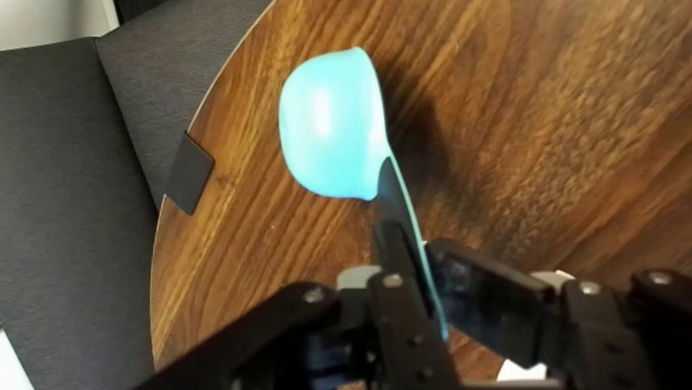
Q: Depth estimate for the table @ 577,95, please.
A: Approx. 21.1 centimetres
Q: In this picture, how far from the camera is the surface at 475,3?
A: Approx. 21.7 centimetres
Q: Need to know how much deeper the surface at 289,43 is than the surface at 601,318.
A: Approx. 15.1 centimetres
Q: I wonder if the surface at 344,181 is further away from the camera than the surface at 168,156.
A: No
